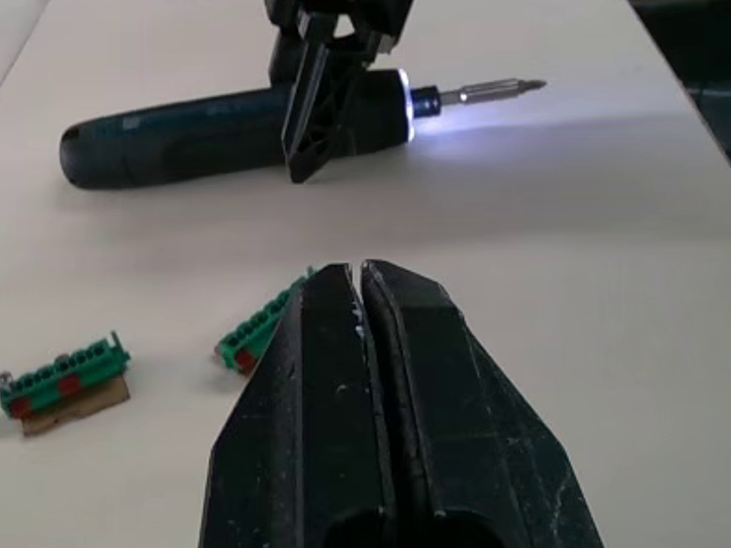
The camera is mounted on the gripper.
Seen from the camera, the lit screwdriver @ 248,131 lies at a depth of 13.3 in.
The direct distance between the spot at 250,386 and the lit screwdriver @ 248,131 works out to 11.0 in.
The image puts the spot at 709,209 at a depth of 12.7 in.
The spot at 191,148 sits 13.2 in from the camera.
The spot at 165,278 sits 12.4 in from the camera.
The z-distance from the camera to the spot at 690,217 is 12.7 in.
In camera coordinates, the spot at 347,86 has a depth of 12.5 in.
